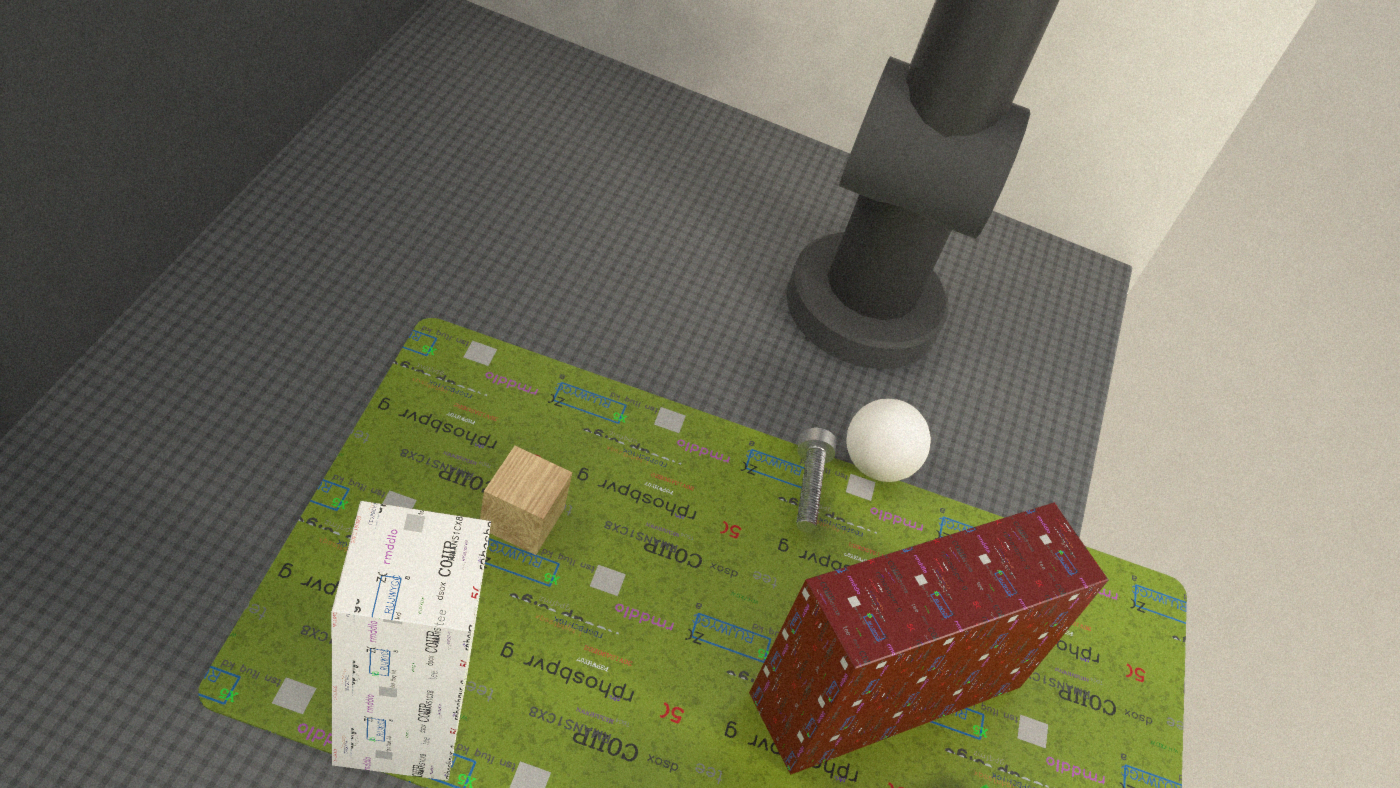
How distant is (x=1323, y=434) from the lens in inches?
86.22

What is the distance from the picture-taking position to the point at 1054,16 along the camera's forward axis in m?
1.18

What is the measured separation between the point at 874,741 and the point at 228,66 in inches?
27.84

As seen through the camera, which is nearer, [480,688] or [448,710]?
[448,710]

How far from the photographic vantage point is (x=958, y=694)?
3.061 ft

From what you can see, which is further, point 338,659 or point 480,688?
point 480,688

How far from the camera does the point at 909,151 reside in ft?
3.35

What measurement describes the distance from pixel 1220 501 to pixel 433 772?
1.54 m

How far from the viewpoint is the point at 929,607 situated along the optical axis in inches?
32.77

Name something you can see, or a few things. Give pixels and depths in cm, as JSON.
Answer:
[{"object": "bolt", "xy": [815, 458], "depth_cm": 106.1}]

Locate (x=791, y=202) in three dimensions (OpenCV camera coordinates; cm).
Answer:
(8.8, -18.5, 129.1)

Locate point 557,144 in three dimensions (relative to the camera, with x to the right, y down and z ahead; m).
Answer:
(-0.136, -0.237, 1.274)

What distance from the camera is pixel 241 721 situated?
85.5 cm

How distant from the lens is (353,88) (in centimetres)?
126.5

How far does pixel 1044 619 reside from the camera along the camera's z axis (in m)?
0.88

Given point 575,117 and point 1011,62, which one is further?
point 575,117

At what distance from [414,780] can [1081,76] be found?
83.4 cm

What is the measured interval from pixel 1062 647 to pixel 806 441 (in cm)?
25.1
